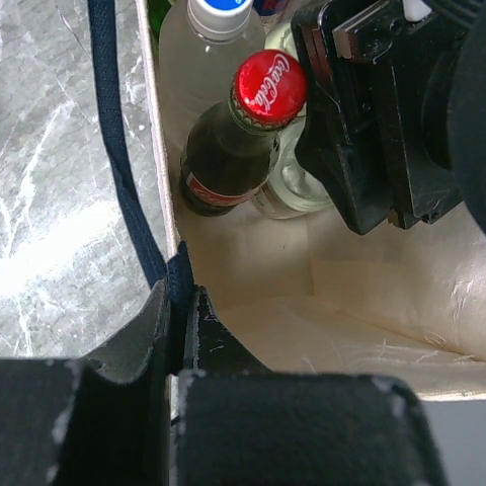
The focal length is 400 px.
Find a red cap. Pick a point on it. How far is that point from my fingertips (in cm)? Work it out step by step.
Where the fingertips would meet: at (186, 292), depth: about 14.9 cm
Red cap: at (269, 86), depth: about 14.1 cm
Forward = object depth - fingertip depth = 14.1 - 14.9 = -0.8 cm
Right of the fingertips: about 3.0 cm
Down from the fingertips: about -7.5 cm
Total distance = sqrt(forward^2 + right^2 + down^2) = sqrt((-0.8)^2 + 3.0^2 + (-7.5)^2) = 8.1 cm
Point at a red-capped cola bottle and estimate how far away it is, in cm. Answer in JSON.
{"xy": [229, 156], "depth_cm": 19.8}
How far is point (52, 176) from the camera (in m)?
0.375
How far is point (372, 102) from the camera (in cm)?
14.5
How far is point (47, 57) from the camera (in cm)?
37.5
